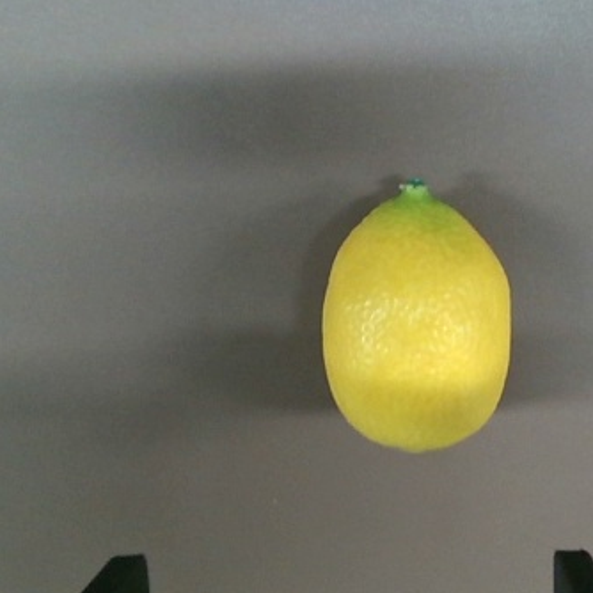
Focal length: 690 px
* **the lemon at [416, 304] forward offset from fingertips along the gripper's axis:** 4.8 cm
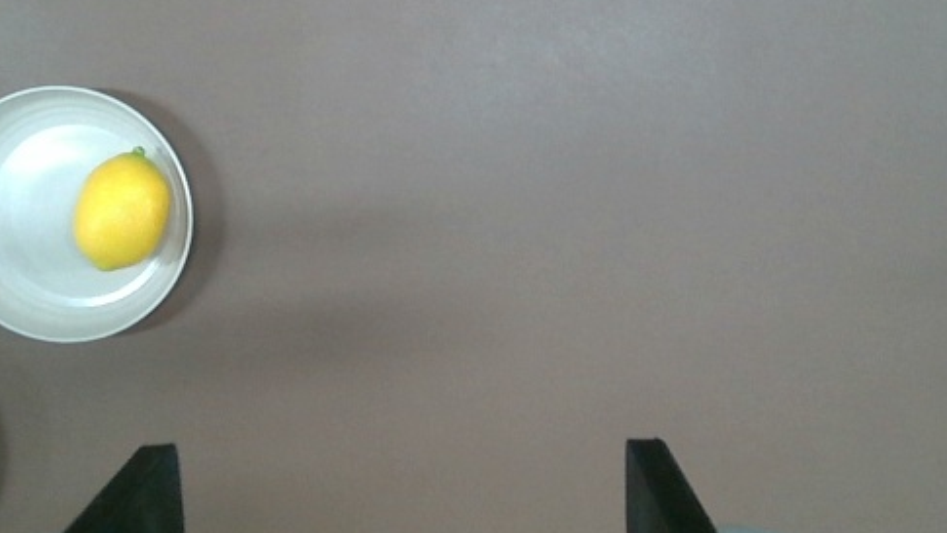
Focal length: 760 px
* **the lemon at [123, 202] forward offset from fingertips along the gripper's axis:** 38.0 cm
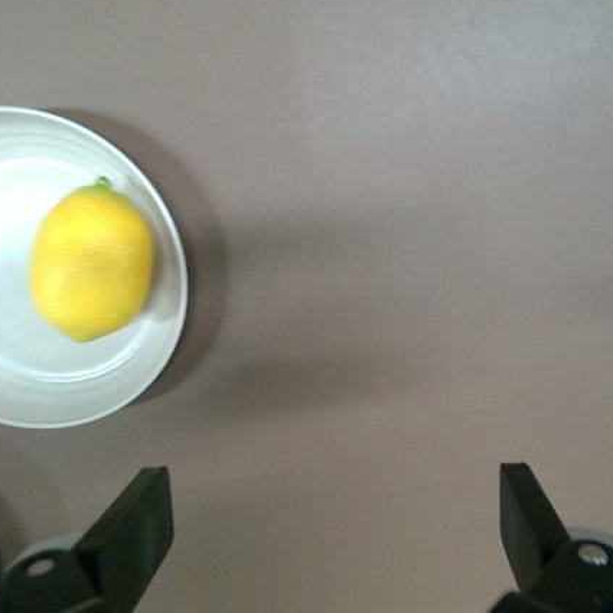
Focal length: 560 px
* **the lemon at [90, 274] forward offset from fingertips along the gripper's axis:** 13.9 cm
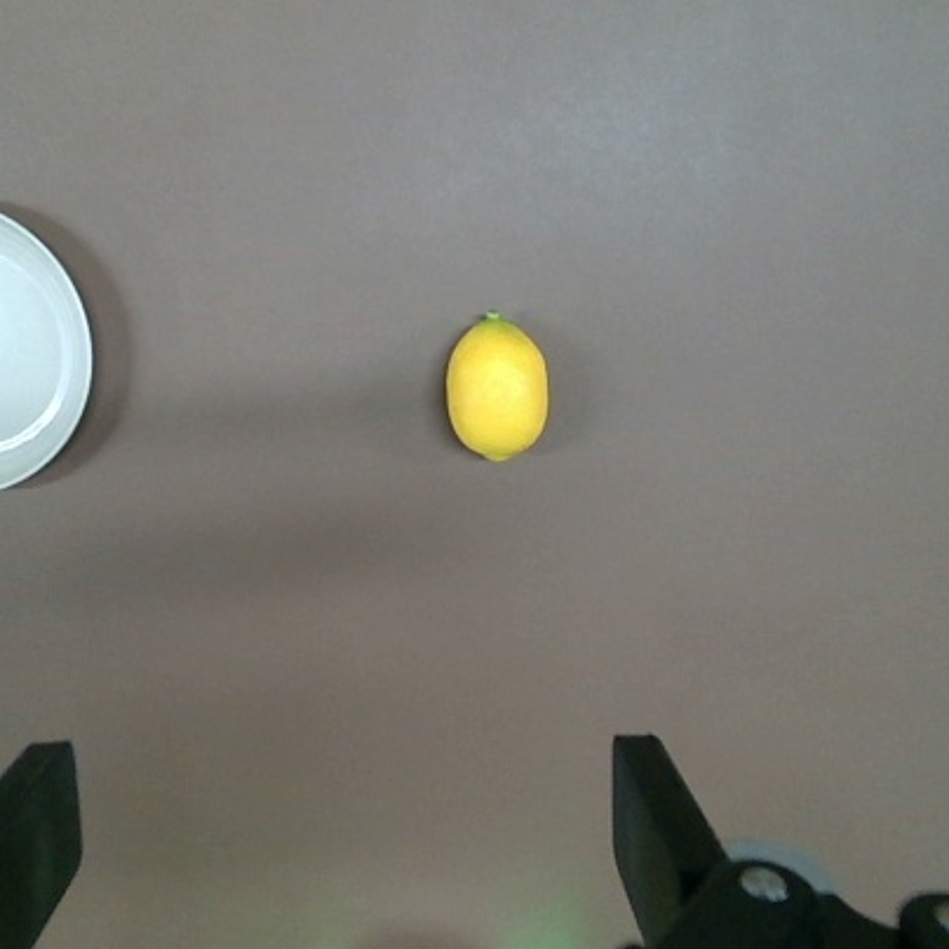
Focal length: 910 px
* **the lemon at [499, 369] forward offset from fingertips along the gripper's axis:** 39.3 cm
